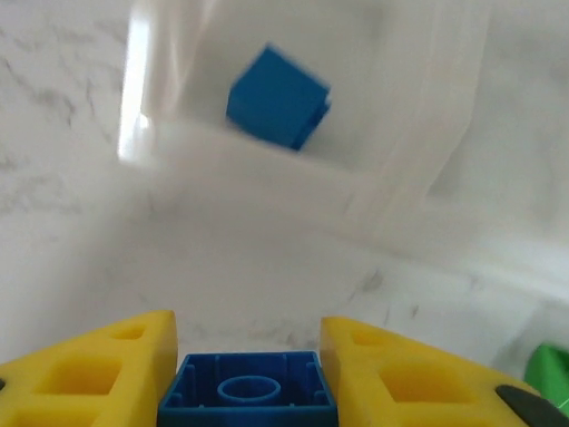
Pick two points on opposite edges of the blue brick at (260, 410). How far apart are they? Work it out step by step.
True size ~ 3.1 cm
Endpoints: (158, 410), (336, 410)
Size in pixels = 336 - 158 = 178 px
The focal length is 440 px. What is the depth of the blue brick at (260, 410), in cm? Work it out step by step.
Depth = focal length * true size / size in pixels = 440 * 3.1 / 178 = 7.7 cm
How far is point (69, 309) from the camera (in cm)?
20.6
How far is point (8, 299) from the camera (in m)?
0.20
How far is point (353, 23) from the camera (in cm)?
25.7
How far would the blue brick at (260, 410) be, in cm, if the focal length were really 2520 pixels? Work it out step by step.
Depth = focal length * true size / size in pixels = 2520 * 3.1 / 178 = 43.9 cm
